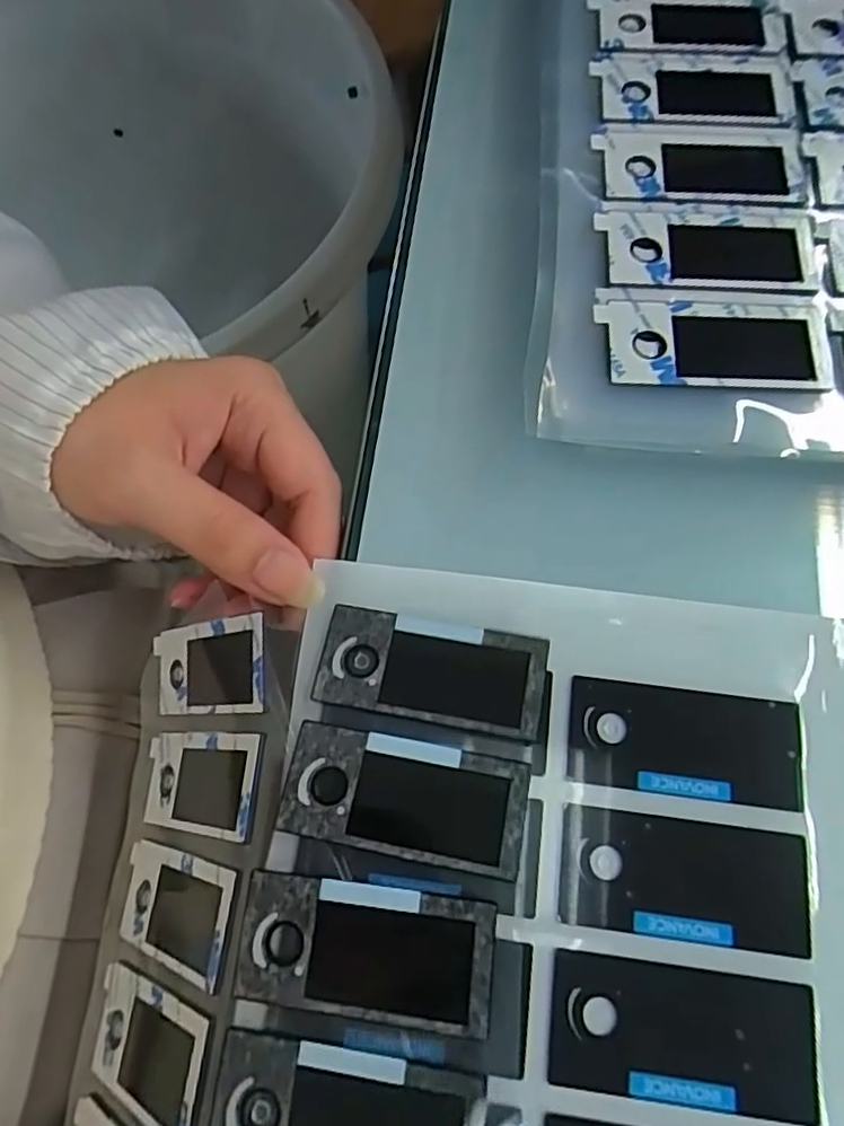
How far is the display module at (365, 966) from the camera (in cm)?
15.9
